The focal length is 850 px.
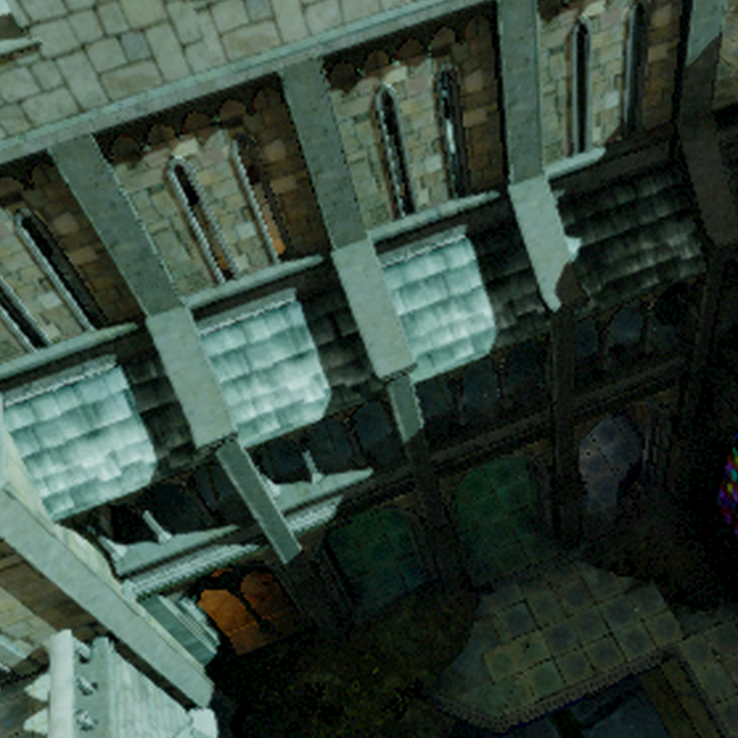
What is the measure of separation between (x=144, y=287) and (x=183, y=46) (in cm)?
394

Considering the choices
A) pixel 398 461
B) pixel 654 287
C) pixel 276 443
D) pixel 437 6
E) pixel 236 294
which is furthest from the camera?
pixel 276 443

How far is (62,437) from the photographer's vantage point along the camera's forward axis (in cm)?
1472

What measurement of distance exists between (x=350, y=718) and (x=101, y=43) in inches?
625

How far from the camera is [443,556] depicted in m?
19.8

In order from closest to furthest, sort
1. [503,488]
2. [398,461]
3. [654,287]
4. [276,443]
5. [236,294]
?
[236,294] → [654,287] → [398,461] → [276,443] → [503,488]

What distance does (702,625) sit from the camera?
65.7ft

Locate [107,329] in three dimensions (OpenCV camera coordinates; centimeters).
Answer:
(-420, -63, 1412)

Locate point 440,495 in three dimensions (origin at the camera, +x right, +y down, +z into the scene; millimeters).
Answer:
(1613, 2766, 18238)

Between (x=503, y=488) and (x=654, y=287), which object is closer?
(x=654, y=287)

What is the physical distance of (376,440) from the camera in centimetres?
1742

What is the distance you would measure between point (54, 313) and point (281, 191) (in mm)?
4068

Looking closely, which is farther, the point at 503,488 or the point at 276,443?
the point at 503,488

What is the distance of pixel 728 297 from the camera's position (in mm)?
16092

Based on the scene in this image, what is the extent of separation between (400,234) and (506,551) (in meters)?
10.7

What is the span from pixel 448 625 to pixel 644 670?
4.82m

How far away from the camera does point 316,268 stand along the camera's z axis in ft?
47.5

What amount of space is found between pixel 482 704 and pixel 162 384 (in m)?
11.2

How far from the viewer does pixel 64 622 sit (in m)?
15.1

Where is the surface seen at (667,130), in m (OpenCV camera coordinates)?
(5.28, -4.16, 14.58)

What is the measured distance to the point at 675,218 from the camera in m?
15.3

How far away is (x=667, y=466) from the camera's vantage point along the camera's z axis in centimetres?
2132

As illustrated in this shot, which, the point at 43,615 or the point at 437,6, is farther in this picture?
the point at 43,615
